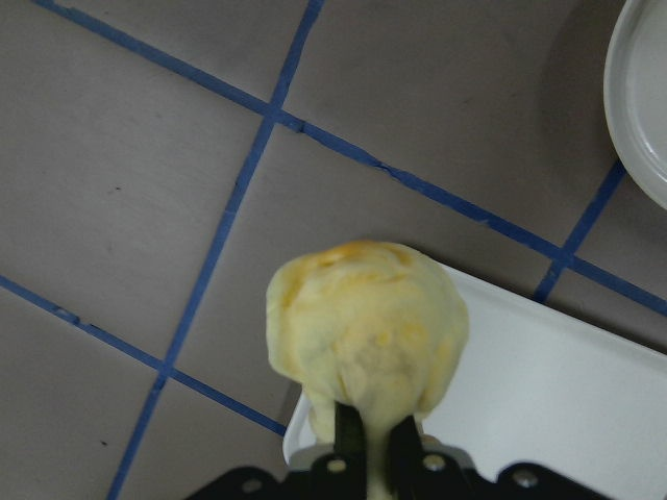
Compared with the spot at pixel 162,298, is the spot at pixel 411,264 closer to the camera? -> yes
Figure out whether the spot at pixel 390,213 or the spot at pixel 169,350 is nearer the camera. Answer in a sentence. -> The spot at pixel 390,213 is in front.
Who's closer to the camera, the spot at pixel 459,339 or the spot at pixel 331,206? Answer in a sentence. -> The spot at pixel 459,339 is closer to the camera.
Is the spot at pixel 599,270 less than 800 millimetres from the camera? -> yes
